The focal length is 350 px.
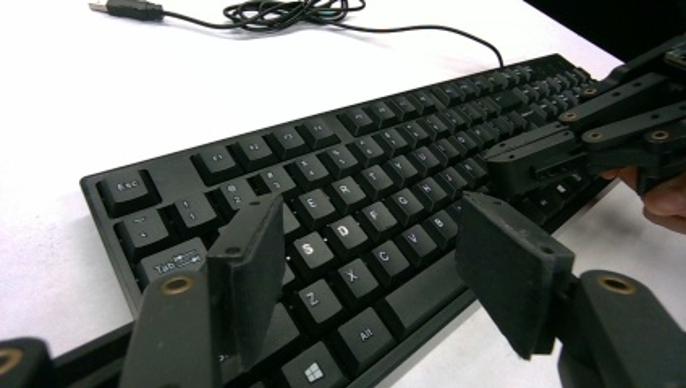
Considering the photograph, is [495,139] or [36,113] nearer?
[36,113]

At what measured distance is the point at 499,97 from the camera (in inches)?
10.47

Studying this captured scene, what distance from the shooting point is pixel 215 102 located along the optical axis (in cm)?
21.6

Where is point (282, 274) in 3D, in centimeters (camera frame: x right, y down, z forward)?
(-1.8, 2.4, 10.4)

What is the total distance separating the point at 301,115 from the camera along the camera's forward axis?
22.9cm

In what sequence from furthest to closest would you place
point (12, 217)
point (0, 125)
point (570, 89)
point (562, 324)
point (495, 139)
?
point (570, 89) > point (495, 139) > point (0, 125) > point (12, 217) > point (562, 324)

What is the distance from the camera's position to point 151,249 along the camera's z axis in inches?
5.18

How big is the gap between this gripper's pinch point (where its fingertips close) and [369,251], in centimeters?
4.9

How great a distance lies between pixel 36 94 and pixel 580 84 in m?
0.420

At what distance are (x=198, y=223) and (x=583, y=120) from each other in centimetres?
18.7

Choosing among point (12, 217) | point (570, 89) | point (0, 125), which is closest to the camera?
point (12, 217)

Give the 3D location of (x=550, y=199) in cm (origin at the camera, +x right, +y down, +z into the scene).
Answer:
(12.5, 0.3, 21.0)

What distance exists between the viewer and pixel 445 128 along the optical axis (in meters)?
0.222

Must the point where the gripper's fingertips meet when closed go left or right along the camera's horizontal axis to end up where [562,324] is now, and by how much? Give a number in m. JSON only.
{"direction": "right", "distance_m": 0.034}

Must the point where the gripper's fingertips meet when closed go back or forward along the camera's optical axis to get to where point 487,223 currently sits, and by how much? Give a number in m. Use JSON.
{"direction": "back", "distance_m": 0.027}

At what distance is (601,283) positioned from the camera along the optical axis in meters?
0.064

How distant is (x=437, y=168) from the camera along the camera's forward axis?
0.662 ft

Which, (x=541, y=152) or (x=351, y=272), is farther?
(x=541, y=152)

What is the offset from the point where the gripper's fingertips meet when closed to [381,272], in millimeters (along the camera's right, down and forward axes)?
(7, 26, 38)

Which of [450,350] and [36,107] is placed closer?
[450,350]

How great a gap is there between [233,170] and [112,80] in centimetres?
11.3

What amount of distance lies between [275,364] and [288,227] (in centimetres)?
5.3

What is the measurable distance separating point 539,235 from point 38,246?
17.7cm

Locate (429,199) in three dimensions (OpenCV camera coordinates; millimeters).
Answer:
(45, 3, 181)

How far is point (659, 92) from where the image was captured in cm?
16.9

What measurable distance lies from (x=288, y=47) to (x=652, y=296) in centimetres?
27.2

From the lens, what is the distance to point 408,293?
147mm
